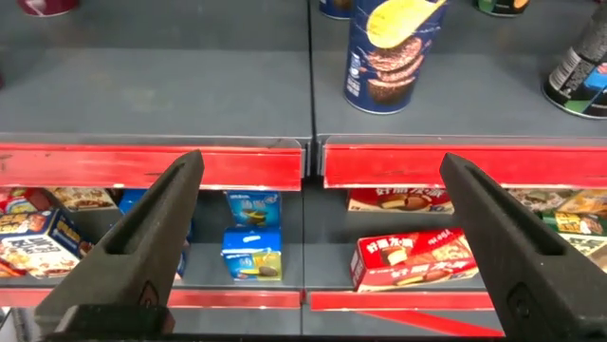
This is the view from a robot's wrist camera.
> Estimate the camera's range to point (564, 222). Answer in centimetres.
47.3 centimetres
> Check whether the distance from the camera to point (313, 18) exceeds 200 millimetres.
Yes
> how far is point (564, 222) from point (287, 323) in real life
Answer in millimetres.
572 millimetres
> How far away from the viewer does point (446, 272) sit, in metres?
0.523 metres
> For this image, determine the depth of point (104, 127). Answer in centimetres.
27.4 centimetres
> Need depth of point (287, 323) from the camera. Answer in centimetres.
71.7 centimetres
